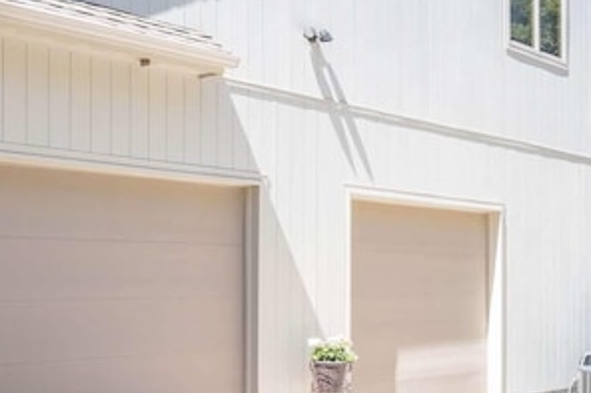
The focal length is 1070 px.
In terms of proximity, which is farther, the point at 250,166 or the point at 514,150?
the point at 514,150

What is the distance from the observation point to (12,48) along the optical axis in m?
6.90

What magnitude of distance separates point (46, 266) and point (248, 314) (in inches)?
75.0

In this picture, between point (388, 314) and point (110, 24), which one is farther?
point (388, 314)

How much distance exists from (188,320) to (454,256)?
371 centimetres

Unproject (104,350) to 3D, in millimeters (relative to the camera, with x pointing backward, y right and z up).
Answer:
(-7573, -1331, -1077)

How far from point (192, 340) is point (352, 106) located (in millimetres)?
2719

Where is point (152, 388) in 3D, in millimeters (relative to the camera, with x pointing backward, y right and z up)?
(-7897, -1041, -1404)

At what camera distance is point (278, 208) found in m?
8.79

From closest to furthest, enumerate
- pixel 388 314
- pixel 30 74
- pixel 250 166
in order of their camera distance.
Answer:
pixel 30 74 < pixel 250 166 < pixel 388 314

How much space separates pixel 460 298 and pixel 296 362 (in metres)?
2.77

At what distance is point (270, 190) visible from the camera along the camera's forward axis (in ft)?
28.6

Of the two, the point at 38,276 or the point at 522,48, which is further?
the point at 522,48

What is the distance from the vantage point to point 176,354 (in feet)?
26.6

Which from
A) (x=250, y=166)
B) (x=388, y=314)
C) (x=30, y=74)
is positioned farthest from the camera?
(x=388, y=314)

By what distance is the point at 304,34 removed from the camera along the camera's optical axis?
9.20 meters

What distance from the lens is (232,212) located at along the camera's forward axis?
8.63 meters

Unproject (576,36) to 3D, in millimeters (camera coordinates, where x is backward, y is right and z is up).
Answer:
(-12688, 3391, 1931)

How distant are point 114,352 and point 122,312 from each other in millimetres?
288

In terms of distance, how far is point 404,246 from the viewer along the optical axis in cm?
1042

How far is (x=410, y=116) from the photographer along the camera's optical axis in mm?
10273

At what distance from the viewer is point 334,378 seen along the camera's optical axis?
840 centimetres

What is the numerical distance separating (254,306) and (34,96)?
254 cm
